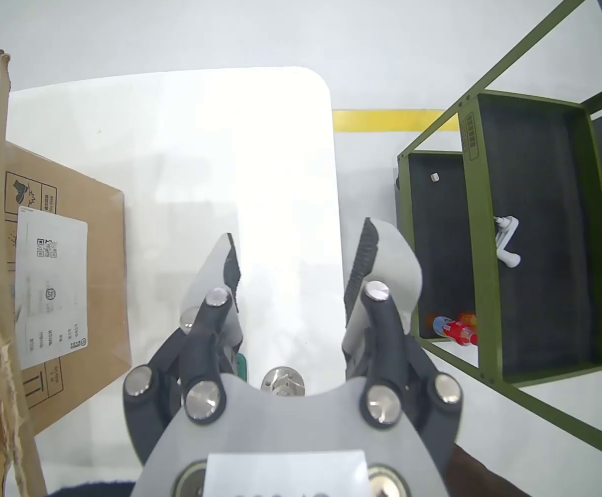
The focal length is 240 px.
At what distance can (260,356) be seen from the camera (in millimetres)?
309

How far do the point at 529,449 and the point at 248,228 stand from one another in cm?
152.5

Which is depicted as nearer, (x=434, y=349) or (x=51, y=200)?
(x=51, y=200)

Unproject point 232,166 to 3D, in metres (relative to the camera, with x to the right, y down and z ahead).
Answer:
(-0.094, -0.110, 0.318)

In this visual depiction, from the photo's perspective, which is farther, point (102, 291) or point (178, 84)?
point (178, 84)

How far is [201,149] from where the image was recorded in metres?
0.316

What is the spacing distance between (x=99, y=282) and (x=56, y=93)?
0.971 ft

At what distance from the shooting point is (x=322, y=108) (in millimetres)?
328

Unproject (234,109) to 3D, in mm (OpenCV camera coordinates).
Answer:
(-94, -193, 320)

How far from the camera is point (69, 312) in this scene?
21.8cm

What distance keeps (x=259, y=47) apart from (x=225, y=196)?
40.55 inches

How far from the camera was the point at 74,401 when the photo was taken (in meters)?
0.210

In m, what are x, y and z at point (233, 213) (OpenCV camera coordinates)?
(-0.091, -0.046, 0.316)

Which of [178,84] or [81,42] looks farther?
[81,42]

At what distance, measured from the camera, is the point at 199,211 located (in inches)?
12.36

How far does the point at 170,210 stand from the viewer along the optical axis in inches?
12.28

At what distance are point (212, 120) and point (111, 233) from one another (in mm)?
196

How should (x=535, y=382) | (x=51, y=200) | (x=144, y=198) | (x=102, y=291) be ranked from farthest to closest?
(x=535, y=382), (x=144, y=198), (x=102, y=291), (x=51, y=200)

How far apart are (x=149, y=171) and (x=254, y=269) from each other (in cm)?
19.4

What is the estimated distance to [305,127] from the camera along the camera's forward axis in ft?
1.068

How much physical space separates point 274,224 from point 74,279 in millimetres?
217

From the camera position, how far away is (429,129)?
665 millimetres

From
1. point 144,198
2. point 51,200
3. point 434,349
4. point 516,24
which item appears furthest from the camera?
point 516,24
